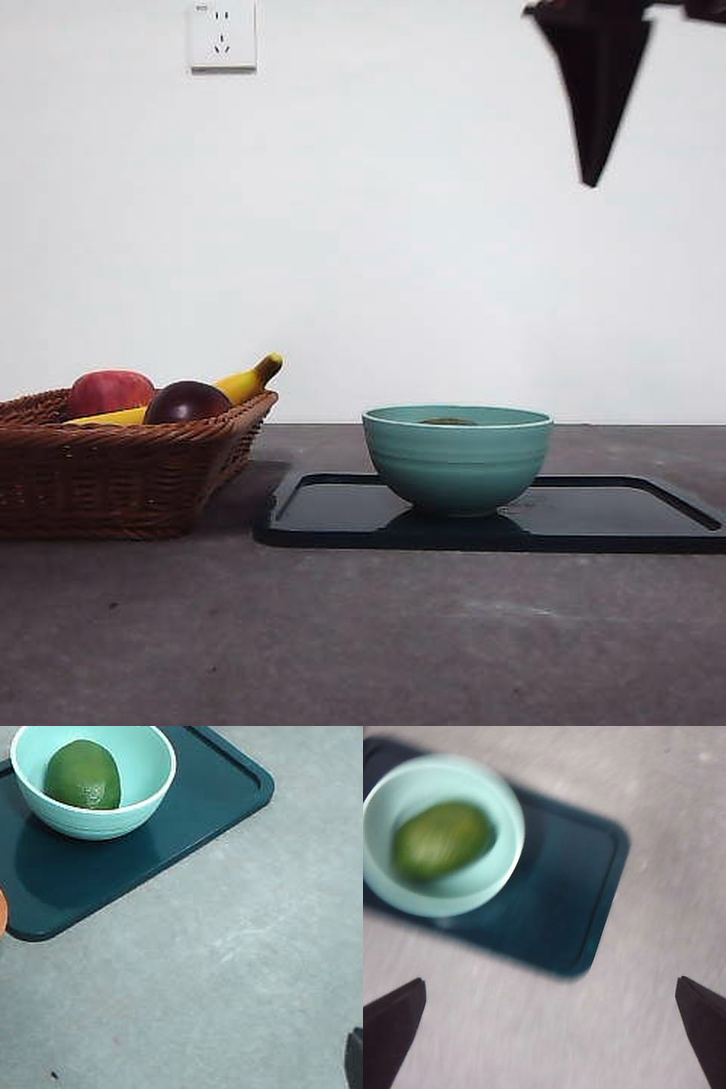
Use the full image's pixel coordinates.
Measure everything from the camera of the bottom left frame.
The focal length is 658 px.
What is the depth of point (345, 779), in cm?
57.9
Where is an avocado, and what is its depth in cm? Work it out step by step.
Pixel: (84, 775)
Endpoints: (45, 775), (118, 775)
Size in pixels = 118 − 45 = 73 px
Real size ≈ 5.5 cm
Distance = focal length × real size / size in pixels = 658 × 5.5 / 73 = 49.6 cm
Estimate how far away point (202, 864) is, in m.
0.504
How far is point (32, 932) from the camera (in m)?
0.446
